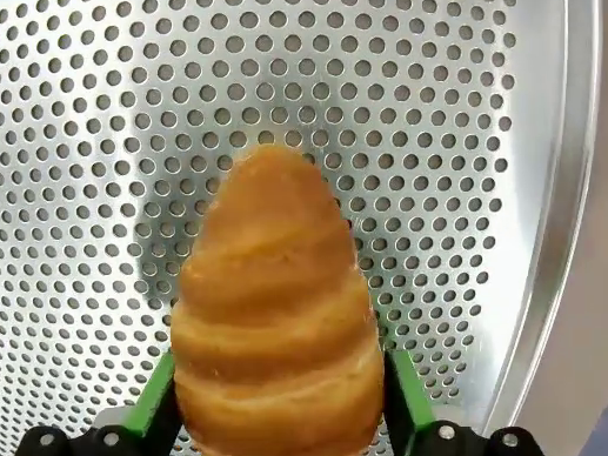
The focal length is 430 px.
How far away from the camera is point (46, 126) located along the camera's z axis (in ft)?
0.385

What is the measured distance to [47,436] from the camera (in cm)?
8.1

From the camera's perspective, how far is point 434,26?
0.378ft

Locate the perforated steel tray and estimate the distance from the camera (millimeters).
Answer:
[48,132], 119 millimeters

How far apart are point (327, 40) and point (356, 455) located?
121mm

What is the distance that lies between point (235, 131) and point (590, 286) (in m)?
0.157

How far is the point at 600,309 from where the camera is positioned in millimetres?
160

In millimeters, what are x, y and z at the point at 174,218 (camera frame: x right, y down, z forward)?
(-41, -3, 132)

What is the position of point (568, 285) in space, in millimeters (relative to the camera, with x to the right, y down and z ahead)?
(110, 22, 153)

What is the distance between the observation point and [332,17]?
4.50 inches

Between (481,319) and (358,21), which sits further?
(481,319)

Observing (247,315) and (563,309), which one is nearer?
(247,315)

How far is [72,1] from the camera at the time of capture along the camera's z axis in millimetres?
104

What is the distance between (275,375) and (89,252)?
81 mm

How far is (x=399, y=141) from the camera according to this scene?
0.129 m

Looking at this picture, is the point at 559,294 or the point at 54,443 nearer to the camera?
the point at 54,443

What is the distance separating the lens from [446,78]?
0.122 meters

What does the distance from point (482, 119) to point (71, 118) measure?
131 mm
